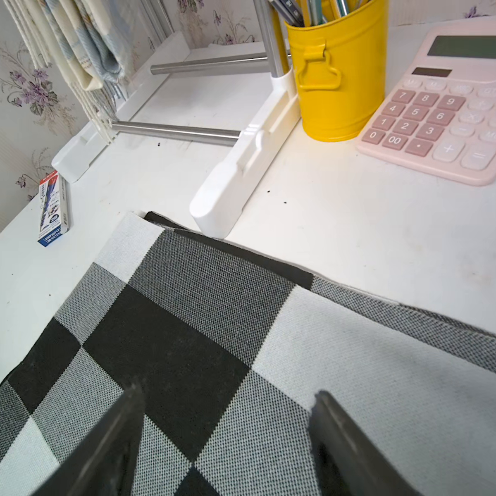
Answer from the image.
Which way does the pink calculator travel if it's shoved inward, toward the photo's middle, left or right?
a: left
b: right
a
If this image were rotated 180 degrees, which side of the pink calculator would the gripper be on, right or left?
a: left
b: right
b
